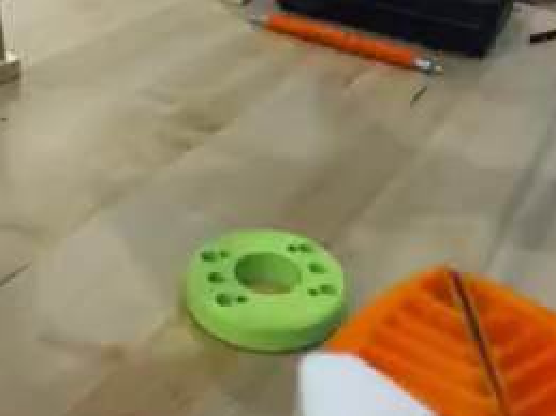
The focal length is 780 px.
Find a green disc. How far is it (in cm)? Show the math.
Pixel: (265, 277)
Edges: (185, 291), (344, 291)
Apparent size = 344 - 185 = 159 px
Physical size ~ 8.7 cm
Distance from the camera = focal length * physical size / apparent size = 780 * 8.7 / 159 = 42.7 cm
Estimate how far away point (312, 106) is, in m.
0.65
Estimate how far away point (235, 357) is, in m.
0.40
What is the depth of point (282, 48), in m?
0.75
